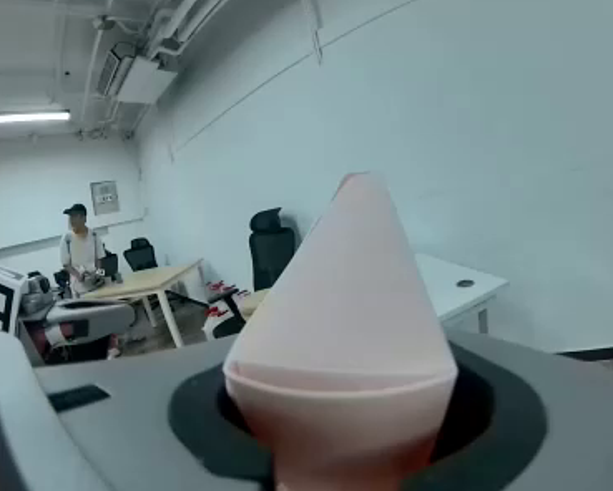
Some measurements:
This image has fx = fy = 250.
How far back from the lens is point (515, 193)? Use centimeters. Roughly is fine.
92 cm
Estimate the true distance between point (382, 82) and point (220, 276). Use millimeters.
2761 mm
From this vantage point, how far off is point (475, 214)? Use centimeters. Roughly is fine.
108 cm
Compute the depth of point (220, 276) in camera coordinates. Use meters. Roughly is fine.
3.12 m
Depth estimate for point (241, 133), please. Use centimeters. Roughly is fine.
210 cm
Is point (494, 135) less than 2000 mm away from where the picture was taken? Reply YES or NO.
YES
